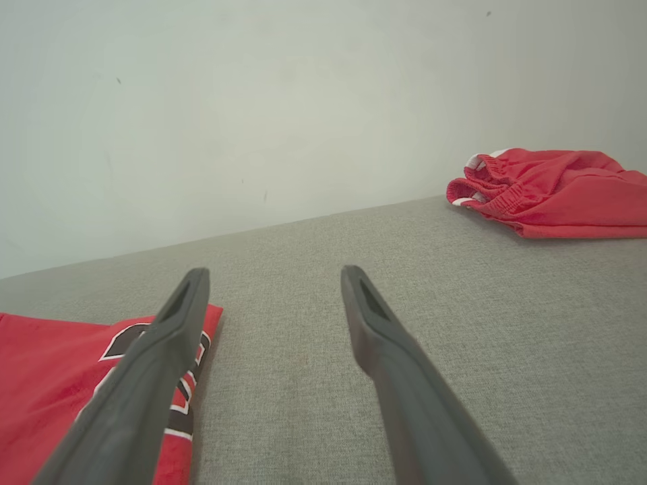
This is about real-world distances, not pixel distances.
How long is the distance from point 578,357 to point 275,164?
50.1cm

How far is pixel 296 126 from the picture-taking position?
56.9 centimetres

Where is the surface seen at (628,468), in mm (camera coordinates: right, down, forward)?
(136, 101, 147)

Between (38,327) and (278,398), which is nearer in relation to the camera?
(278,398)

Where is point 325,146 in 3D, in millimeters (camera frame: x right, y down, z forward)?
(1, -164, 584)

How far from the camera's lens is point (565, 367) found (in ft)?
0.642

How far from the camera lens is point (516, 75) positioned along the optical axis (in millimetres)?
551

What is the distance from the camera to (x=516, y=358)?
20.4 centimetres

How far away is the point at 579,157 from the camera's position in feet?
1.149

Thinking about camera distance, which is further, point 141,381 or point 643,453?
point 643,453

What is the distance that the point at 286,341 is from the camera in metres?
0.238

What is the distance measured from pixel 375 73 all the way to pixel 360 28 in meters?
0.066

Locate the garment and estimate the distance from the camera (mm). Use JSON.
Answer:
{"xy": [23, 377], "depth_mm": 195}

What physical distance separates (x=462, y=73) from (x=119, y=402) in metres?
0.621

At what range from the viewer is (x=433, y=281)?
0.911 feet

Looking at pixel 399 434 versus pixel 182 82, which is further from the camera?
pixel 182 82

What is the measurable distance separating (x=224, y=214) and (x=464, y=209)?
41.7 centimetres

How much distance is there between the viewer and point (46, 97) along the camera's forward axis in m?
0.530
